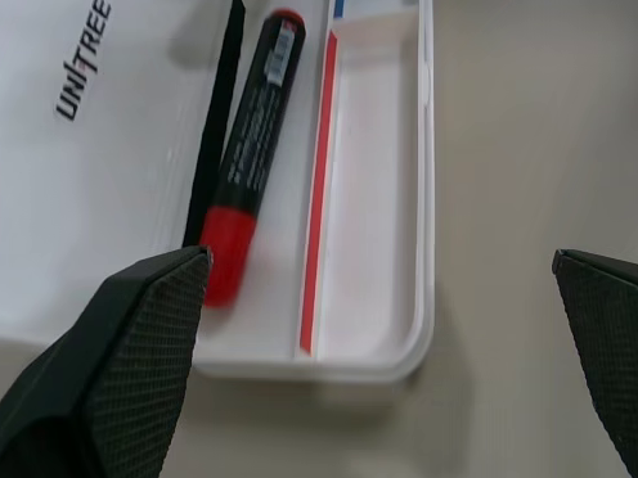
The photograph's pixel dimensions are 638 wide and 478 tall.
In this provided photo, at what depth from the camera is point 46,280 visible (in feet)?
0.451

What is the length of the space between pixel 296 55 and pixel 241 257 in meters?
0.079

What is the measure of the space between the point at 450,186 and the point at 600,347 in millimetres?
86

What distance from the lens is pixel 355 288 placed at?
15.6 cm

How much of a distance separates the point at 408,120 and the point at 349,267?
55mm

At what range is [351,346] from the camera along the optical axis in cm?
14.9

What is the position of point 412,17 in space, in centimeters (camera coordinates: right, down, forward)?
(3.3, -7.8, 17.1)

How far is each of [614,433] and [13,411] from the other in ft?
0.281

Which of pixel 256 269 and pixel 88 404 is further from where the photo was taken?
pixel 256 269

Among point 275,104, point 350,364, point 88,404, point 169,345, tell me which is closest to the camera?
point 88,404

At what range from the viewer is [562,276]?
9.6cm

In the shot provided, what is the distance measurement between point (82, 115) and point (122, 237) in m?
0.039

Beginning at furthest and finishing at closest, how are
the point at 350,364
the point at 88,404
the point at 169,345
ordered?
1. the point at 350,364
2. the point at 169,345
3. the point at 88,404

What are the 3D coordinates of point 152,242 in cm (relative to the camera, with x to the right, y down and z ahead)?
(-5.2, 0.1, 16.2)

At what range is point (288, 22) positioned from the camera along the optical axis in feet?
0.606

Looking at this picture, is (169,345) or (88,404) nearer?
(88,404)

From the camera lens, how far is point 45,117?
14.6 cm

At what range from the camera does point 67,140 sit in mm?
150

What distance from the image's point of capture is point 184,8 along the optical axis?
189 mm

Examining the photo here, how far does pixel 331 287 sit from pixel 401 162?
0.047 meters

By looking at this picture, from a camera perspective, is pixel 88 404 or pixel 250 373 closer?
pixel 88 404

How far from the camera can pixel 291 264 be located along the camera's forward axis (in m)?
0.159

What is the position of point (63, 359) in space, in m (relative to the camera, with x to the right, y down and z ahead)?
(-0.031, 0.015, 0.063)
